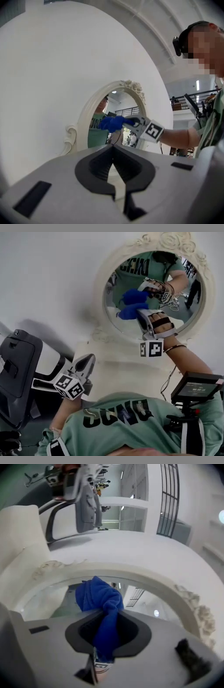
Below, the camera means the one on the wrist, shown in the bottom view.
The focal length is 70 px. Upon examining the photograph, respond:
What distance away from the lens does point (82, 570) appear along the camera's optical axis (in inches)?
8.85

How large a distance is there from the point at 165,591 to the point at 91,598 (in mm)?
228

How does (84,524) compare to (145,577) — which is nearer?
(145,577)

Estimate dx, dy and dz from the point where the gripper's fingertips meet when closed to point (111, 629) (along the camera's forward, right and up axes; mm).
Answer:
(-26, 11, -26)

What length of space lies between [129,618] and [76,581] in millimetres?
233

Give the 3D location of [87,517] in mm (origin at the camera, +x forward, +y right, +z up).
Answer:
(464, -217, 531)

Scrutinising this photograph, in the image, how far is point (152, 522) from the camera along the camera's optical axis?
1.557 metres

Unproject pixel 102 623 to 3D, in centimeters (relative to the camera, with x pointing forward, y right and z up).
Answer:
(8.5, -1.3, -6.9)

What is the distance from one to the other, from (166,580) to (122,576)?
0.517 ft

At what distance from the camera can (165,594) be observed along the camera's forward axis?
0.186 m

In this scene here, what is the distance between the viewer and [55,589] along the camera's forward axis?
21.4cm

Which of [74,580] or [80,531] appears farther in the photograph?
[80,531]

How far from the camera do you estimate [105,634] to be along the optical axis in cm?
7.6

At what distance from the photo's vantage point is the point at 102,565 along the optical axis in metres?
0.241

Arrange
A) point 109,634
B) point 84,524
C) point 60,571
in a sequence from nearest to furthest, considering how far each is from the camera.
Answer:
point 109,634 < point 60,571 < point 84,524

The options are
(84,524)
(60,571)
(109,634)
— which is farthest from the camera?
(84,524)

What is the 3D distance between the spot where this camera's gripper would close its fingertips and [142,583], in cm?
17.3

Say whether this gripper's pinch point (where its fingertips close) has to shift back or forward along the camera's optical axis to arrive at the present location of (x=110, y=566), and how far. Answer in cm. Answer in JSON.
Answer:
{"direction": "forward", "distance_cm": 13.0}

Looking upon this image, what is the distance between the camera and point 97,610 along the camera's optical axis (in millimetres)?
95

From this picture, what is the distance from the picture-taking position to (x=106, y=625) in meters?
0.082

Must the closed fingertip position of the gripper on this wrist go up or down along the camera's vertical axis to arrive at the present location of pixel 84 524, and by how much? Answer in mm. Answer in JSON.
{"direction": "up", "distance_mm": 511}

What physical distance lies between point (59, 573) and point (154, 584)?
13.45 inches

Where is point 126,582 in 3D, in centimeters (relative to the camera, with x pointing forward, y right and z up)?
(24.4, 5.5, -2.4)

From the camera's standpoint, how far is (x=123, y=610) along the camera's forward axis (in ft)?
0.318

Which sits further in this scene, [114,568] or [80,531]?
[80,531]

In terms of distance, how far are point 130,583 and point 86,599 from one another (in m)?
0.176

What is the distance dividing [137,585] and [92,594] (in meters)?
0.181
